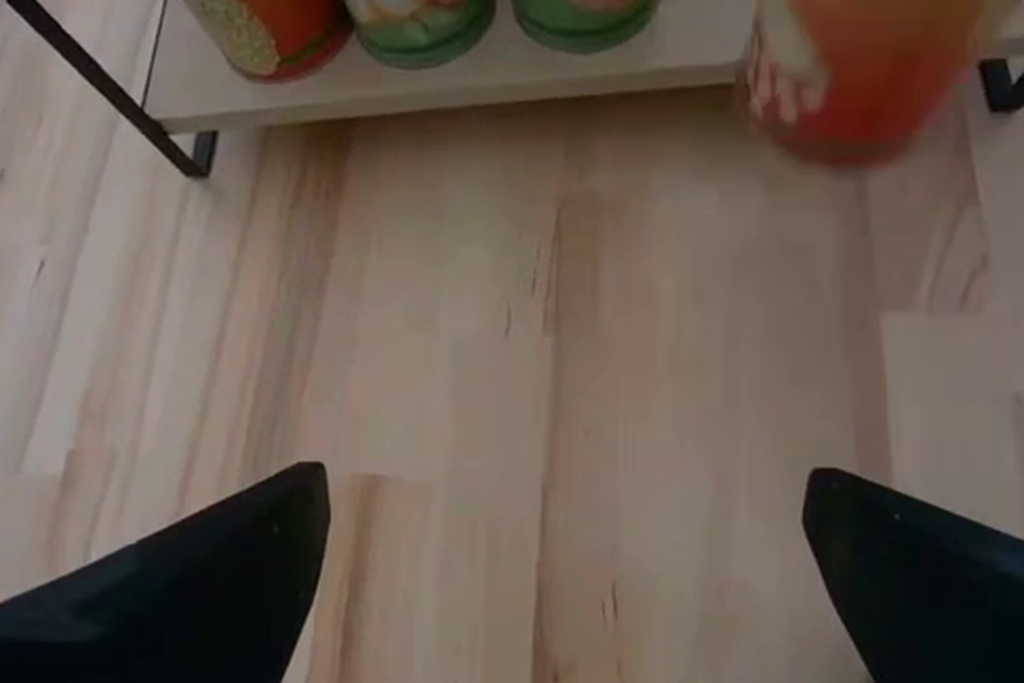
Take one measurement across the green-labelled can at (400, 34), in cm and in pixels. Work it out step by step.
Actual size: about 5.6 cm
Opposite edges: (357, 34), (481, 34)
Apparent size = 481 - 357 = 124 px
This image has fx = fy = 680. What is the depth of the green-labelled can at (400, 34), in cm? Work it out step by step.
Depth = focal length * actual size / apparent size = 680 * 5.6 / 124 = 30.7 cm
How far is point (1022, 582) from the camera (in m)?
0.07
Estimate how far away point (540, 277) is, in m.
0.32
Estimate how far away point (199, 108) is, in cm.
32.4
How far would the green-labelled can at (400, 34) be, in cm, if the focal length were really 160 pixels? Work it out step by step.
Depth = focal length * actual size / apparent size = 160 * 5.6 / 124 = 7.2 cm
